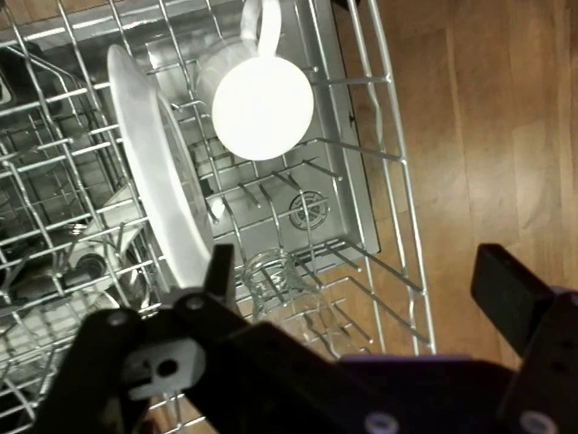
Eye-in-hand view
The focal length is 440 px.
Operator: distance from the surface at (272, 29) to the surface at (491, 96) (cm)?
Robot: 102 cm
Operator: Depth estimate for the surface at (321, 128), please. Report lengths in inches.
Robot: 34 in
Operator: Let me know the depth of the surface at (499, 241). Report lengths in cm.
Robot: 131 cm
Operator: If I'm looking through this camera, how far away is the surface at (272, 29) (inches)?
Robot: 13 in
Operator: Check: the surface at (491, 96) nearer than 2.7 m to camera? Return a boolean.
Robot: True
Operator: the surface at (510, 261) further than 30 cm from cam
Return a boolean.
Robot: False
